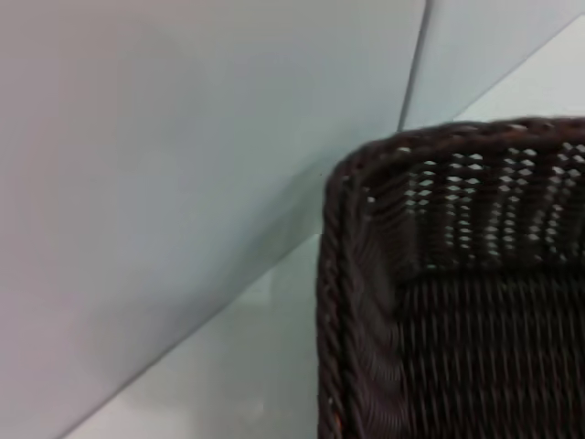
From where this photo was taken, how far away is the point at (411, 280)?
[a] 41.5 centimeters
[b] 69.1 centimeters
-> [a]
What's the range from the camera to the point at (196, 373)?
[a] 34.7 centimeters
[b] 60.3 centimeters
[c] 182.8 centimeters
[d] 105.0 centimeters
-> [a]
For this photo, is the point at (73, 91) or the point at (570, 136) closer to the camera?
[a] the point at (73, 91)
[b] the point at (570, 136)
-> [a]
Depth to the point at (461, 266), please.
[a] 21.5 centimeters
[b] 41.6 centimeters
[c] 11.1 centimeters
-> [b]
